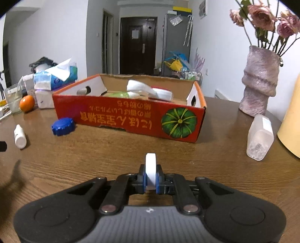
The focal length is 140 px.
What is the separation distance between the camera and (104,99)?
236mm

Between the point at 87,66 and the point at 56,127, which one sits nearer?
the point at 56,127

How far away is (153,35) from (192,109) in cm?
468.5

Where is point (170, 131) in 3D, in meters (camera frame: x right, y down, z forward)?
(0.034, -0.006, 0.246)

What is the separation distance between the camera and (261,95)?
33.6cm

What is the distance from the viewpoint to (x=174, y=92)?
42.7cm

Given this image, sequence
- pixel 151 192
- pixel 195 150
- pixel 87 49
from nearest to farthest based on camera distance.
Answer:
pixel 151 192, pixel 195 150, pixel 87 49

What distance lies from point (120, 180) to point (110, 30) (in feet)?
14.38

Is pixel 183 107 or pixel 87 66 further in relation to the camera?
pixel 87 66

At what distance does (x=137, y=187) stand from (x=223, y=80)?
138.7cm

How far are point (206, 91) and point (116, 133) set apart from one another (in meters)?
1.65

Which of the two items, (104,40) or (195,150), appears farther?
(104,40)

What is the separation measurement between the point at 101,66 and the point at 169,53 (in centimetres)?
167.0

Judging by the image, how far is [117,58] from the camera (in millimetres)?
4018

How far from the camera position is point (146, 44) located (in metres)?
3.85

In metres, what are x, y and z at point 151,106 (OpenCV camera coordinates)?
(0.002, -0.047, 0.224)

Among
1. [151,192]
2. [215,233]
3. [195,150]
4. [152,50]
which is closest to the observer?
[215,233]

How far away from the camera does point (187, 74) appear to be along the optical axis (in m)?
1.72

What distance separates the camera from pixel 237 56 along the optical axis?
32.89 inches

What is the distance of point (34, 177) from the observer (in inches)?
6.06

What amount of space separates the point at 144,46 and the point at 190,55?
7.331 ft

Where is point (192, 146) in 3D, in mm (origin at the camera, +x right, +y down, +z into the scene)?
(75, 20, 243)

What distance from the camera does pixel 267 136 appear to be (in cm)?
17.9
